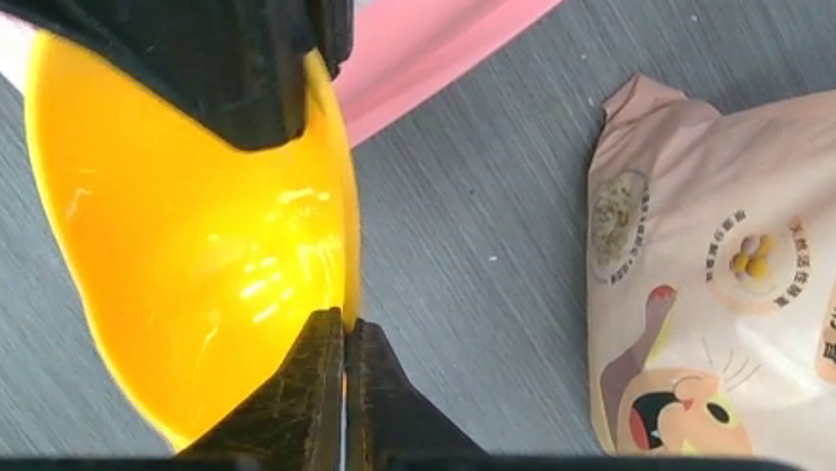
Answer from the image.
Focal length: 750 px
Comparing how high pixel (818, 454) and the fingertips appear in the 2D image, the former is lower.
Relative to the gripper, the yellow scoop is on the left.
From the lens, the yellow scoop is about 17.1 cm away.
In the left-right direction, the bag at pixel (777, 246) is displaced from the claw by 14.0 cm right.
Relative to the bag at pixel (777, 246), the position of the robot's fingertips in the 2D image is lower.
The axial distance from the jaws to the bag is 7.3 cm.
